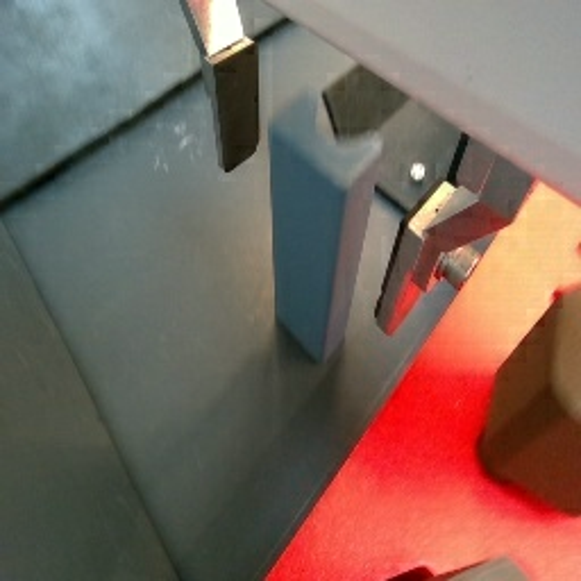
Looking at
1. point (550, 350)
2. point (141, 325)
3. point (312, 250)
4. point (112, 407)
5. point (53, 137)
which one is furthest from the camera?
point (53, 137)

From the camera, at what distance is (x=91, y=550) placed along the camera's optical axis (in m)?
0.14

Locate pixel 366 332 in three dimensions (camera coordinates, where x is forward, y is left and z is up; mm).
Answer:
(209, -49, -17)

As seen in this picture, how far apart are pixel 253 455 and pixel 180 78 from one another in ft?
0.81

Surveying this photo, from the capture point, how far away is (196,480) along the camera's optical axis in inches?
6.83

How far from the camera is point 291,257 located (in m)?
0.17

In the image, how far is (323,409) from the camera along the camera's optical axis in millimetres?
189

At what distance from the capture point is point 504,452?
0.11 meters

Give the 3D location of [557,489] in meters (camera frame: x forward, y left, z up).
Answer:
(0.107, -0.083, -0.045)

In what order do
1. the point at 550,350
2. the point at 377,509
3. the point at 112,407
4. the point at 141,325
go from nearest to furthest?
the point at 550,350, the point at 377,509, the point at 112,407, the point at 141,325

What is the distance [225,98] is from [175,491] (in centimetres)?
13.6

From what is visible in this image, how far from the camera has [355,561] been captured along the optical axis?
115mm

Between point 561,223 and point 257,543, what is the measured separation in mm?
190

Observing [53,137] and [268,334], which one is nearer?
[268,334]

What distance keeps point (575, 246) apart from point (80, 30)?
0.34m

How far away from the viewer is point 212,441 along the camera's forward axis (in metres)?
0.18

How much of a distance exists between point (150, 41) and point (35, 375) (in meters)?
0.22

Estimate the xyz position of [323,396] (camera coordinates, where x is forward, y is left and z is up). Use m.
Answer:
(0.192, -0.021, -0.042)

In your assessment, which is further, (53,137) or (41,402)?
(53,137)

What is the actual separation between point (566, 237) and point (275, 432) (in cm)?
16.2

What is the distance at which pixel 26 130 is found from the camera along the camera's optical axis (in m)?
0.25

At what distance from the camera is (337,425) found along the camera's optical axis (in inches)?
7.28

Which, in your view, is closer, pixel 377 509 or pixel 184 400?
pixel 377 509
